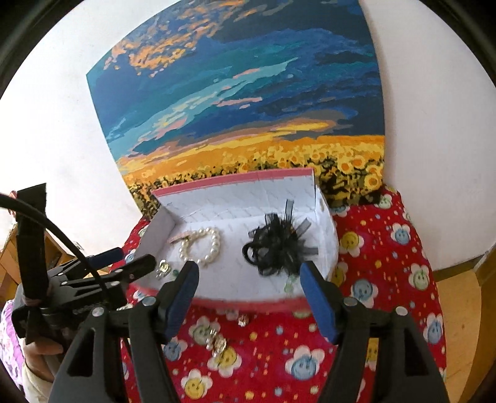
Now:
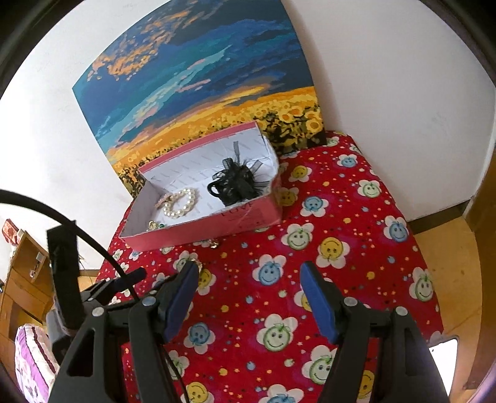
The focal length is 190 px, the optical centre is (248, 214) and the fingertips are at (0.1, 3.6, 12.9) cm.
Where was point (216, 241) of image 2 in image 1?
[245, 316]
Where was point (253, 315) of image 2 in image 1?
out of view
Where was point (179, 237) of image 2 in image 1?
[199, 301]
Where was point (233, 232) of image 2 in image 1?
[268, 312]
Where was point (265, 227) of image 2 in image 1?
[306, 312]
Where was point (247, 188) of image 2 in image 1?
[290, 259]
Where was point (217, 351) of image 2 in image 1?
out of view
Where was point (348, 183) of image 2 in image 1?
[400, 266]
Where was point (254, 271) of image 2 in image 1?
[288, 363]
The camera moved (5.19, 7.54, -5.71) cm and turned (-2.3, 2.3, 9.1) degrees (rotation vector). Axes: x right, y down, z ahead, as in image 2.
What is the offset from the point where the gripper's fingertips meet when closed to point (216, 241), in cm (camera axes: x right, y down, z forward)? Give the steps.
In image 1: (245, 316)
Lens distortion: too large to triangulate
Estimated depth ≈ 26.5 cm
Right of the camera = (x − centre x) × depth / focal length = (216 − 248) × 26.5 / 190 = -4.5 cm
Down from the camera = (y − centre y) × depth / focal length = (241 − 214) × 26.5 / 190 = 3.8 cm
Offset = (right, down, depth) − fingertips = (-4.5, 3.8, 26.5) − (0.1, 3.6, 12.9) = (-4.6, 0.2, 13.6) cm
Would the fingertips close on that exact spot? no
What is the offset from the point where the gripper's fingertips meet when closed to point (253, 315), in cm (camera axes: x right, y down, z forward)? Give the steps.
In image 1: out of view, so can't triangulate
Estimated depth ≈ 18.1 cm
Right of the camera ≈ 0.5 cm
Down from the camera ≈ 10.7 cm
Offset = (right, down, depth) − fingertips = (0.5, 10.7, 18.1) − (0.1, 3.6, 12.9) = (0.4, 7.1, 5.2) cm
Would the fingertips close on that exact spot? no
